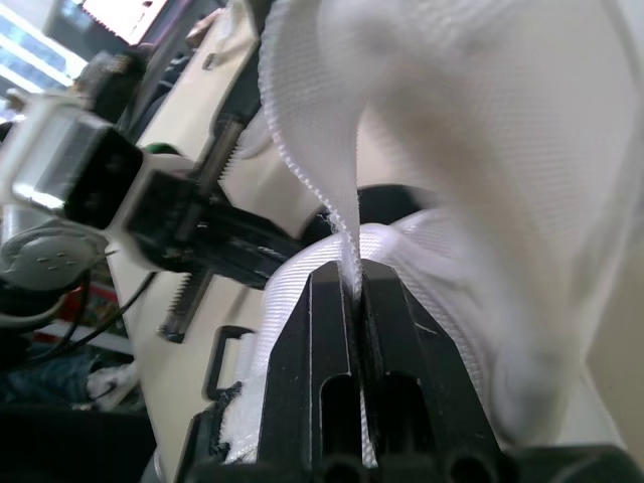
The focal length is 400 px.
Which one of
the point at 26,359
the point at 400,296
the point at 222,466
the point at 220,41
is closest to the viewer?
the point at 222,466

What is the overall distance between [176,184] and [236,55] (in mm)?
345

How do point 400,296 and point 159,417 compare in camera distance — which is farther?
point 159,417

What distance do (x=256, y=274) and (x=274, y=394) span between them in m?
0.138

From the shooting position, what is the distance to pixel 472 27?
9.3 cm

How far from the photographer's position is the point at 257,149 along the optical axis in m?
0.308

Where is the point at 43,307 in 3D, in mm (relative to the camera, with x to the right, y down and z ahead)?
(-204, 46, 284)

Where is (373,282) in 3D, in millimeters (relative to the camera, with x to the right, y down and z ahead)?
(10, 8, 79)

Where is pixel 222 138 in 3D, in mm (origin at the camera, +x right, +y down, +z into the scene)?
(-53, -55, 207)

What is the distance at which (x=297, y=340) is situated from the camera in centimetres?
6.8

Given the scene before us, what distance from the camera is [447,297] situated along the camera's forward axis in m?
0.100

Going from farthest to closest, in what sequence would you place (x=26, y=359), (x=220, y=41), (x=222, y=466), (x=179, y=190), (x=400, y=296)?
(x=220, y=41) > (x=26, y=359) > (x=179, y=190) > (x=400, y=296) > (x=222, y=466)

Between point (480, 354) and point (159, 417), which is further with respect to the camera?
point (159, 417)

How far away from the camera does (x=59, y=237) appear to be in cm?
23.6

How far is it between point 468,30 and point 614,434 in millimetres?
99

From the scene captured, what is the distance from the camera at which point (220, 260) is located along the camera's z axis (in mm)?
197

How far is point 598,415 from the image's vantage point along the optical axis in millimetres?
91

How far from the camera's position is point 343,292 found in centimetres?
7.7

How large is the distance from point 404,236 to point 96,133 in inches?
4.85

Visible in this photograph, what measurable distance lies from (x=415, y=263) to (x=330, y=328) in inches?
1.88

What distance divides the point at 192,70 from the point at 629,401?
64.3 cm

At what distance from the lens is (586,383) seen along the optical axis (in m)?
0.090

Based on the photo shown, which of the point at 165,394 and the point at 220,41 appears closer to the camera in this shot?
the point at 165,394
